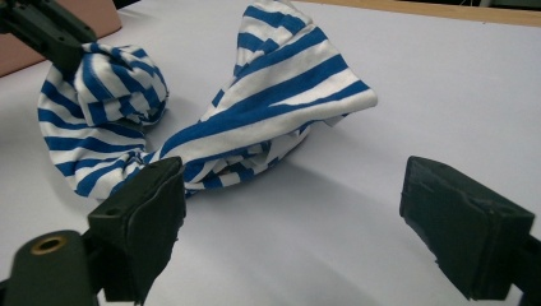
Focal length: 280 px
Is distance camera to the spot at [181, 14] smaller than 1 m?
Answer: yep
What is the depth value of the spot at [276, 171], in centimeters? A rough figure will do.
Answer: 18 cm
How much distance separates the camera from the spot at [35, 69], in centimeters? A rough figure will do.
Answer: 38 cm
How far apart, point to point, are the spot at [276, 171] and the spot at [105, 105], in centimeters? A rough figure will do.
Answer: 13 cm
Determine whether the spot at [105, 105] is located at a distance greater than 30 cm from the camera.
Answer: nope
